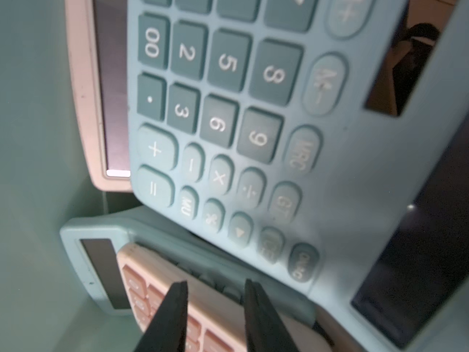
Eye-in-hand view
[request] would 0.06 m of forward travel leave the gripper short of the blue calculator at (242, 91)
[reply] no
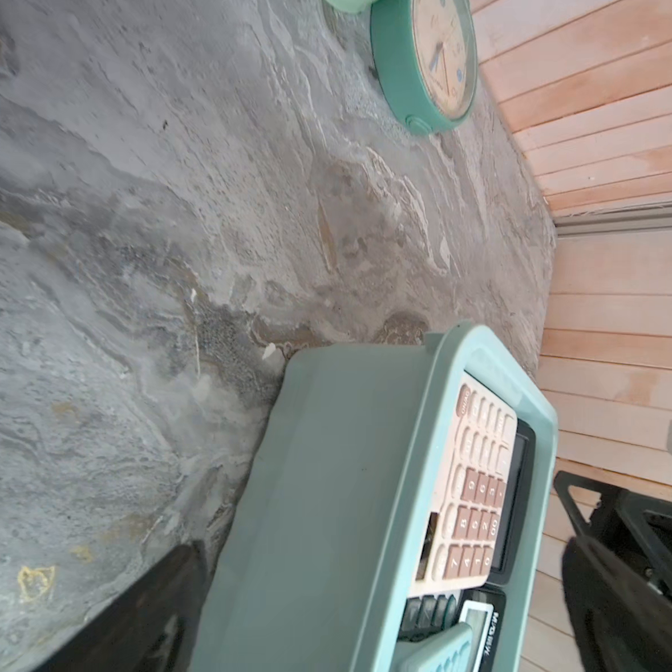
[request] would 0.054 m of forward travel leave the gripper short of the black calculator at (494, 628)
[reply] yes
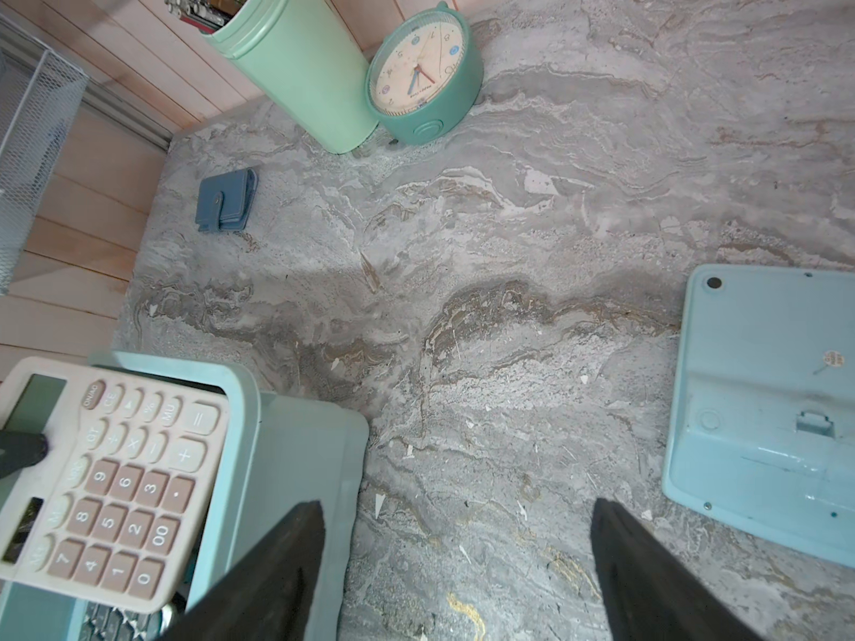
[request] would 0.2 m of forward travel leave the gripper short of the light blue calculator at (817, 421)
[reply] no
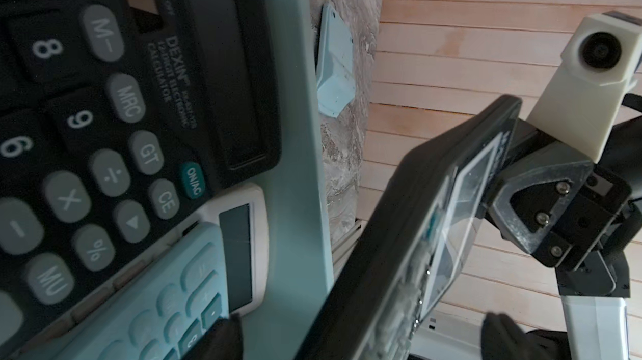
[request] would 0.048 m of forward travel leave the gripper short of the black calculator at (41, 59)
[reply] no
